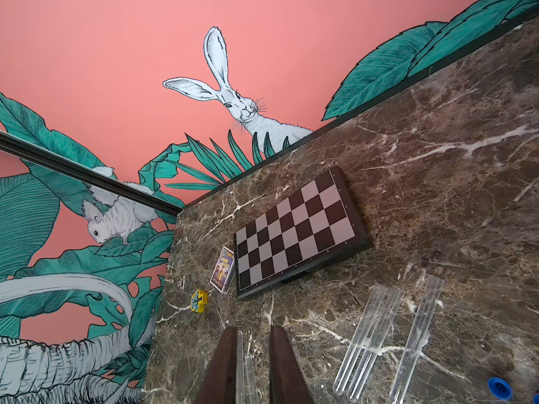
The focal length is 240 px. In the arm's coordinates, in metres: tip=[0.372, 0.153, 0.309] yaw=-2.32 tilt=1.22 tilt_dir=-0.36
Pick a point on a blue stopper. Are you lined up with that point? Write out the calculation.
Blue stopper: pixel (501, 389)
Where the gripper would land if lowered vertically: (446, 357)
Offset right in the picture ≈ 0.037 m
Offset up in the picture ≈ -0.025 m
Picture right, in the arm's axes = (cos(yaw), sin(yaw)) = (cos(-2.32), sin(-2.32)) = (-0.681, -0.732)
Picture up, in the arm's axes = (-sin(yaw), cos(yaw)) = (0.732, -0.681)
Move = offset right * picture right + offset up * picture up = 0.037 * (-0.681, -0.732) + (-0.025) * (0.732, -0.681) = (-0.043, -0.010) m
Target = tip + move = (0.372, 0.153) + (-0.043, -0.010) = (0.329, 0.143) m
Distance to move = sqrt((-0.043)^2 + (-0.010)^2) = 0.044 m
Lined up (within 0.02 m)? 0.044 >= 0.02, so no
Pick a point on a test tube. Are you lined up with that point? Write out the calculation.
Test tube: pixel (377, 294)
Where the gripper would land if lowered vertically: (446, 357)
Offset right in the picture ≈ -0.053 m
Offset up in the picture ≈ 0.069 m
Picture right, in the arm's axes = (cos(yaw), sin(yaw)) = (cos(-2.32), sin(-2.32)) = (-0.681, -0.732)
Picture up, in the arm's axes = (-sin(yaw), cos(yaw)) = (0.732, -0.681)
Move = offset right * picture right + offset up * picture up = -0.053 * (-0.681, -0.732) + 0.069 * (0.732, -0.681) = (0.087, -0.008) m
Target = tip + move = (0.372, 0.153) + (0.087, -0.008) = (0.459, 0.145) m
Distance to move = sqrt(0.087^2 + (-0.008)^2) = 0.087 m
Lined up (within 0.02 m)? 0.087 >= 0.02, so no
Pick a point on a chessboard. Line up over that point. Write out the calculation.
Chessboard: pixel (310, 230)
Where the gripper would land if lowered vertically: (446, 357)
Offset right in the picture ≈ -0.126 m
Offset up in the picture ≈ 0.175 m
Picture right, in the arm's axes = (cos(yaw), sin(yaw)) = (cos(-2.32), sin(-2.32)) = (-0.681, -0.732)
Picture up, in the arm's axes = (-sin(yaw), cos(yaw)) = (0.732, -0.681)
Move = offset right * picture right + offset up * picture up = -0.126 * (-0.681, -0.732) + 0.175 * (0.732, -0.681) = (0.214, -0.027) m
Target = tip + move = (0.372, 0.153) + (0.214, -0.027) = (0.586, 0.126) m
Distance to move = sqrt(0.214^2 + (-0.027)^2) = 0.216 m
Lined up to begin with (within 0.02 m)? 0.216 >= 0.02, so no
